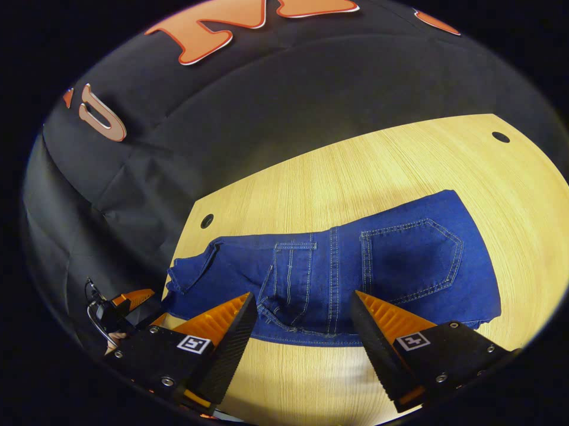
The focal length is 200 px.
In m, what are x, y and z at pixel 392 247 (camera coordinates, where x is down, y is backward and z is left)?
(0.040, -0.171, -0.111)

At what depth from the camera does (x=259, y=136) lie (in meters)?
0.392

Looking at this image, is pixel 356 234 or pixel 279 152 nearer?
pixel 356 234

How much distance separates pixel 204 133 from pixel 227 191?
0.197 m

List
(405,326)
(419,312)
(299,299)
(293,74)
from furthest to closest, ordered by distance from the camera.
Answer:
(293,74) → (299,299) → (419,312) → (405,326)

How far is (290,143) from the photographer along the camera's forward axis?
1.362 ft

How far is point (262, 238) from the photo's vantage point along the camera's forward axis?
0.303 meters

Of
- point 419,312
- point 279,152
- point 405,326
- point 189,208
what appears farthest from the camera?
point 189,208

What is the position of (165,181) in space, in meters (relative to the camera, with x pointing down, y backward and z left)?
(-0.107, -0.484, 0.358)

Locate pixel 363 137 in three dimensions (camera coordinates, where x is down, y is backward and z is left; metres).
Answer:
(-0.202, -0.384, -0.179)

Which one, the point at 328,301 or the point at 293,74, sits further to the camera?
the point at 293,74

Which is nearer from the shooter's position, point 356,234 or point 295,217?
point 356,234

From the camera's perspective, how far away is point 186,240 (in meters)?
0.465

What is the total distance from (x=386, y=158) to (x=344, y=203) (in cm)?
14.3

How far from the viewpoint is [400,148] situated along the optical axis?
1.022 ft

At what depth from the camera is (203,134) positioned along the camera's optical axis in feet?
1.222

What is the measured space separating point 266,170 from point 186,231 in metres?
0.300

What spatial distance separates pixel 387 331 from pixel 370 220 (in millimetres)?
154

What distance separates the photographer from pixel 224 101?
0.303 meters

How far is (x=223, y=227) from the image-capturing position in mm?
401

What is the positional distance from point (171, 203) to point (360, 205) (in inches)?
22.48

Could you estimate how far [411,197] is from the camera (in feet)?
0.754

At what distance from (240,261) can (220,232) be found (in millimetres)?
123
